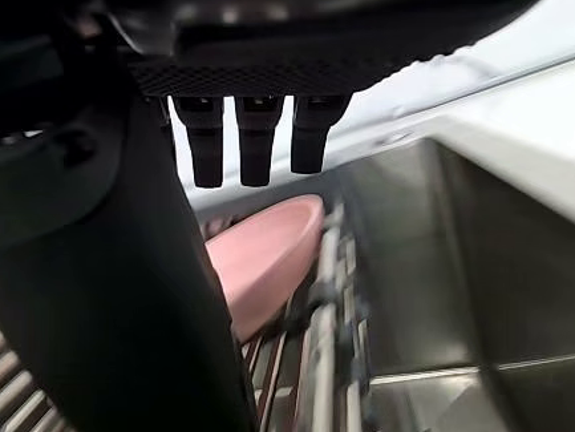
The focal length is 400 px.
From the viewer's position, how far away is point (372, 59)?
0.06 meters

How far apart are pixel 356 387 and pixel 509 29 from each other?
0.37 meters

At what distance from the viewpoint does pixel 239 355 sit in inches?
3.29

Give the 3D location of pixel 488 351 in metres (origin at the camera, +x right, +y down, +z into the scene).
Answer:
(0.155, 0.106, 0.335)

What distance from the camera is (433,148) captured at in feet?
0.93

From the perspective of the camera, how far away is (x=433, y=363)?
1.172 ft

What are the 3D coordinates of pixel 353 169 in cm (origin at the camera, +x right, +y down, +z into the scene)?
(4.7, -3.4, 29.7)

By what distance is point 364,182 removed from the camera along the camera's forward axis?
29.8 centimetres

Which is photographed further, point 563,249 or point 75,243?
point 563,249

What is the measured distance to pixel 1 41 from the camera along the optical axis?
4.4 centimetres

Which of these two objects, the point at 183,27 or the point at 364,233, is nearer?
the point at 183,27

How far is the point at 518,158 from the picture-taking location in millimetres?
212

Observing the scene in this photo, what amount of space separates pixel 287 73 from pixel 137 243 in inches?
1.51

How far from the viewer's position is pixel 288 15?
0.05 meters

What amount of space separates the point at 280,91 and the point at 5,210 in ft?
0.17

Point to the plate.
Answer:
(267, 265)

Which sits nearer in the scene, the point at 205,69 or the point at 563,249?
the point at 205,69
